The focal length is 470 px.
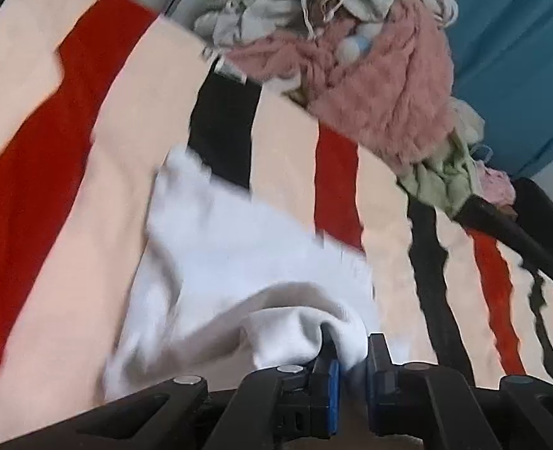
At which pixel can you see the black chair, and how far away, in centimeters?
[544, 224], 179.9 centimeters

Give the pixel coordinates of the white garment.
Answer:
(229,262)

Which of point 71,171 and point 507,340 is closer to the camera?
point 71,171

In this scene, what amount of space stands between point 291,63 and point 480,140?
953 mm

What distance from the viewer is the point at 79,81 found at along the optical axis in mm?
457

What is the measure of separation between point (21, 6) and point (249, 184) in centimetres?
34.3

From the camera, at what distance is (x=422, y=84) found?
4.203 ft

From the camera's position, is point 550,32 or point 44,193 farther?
point 550,32

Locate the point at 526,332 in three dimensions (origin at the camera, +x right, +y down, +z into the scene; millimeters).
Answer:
(479, 210, 807)

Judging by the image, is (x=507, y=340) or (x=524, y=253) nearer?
(x=507, y=340)

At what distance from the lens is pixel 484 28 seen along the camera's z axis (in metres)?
1.674

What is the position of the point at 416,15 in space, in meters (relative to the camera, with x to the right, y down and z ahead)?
(0.377, -0.601, 1.207)

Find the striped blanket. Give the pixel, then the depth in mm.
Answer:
(2, 148), 316 mm

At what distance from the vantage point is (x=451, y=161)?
4.969 feet

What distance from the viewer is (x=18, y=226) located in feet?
0.982

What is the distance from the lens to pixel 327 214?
2.046 ft

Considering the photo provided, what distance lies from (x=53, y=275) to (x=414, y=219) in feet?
2.071

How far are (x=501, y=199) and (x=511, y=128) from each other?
0.490 meters

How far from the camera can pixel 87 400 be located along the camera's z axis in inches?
10.15

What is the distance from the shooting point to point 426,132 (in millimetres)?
1363
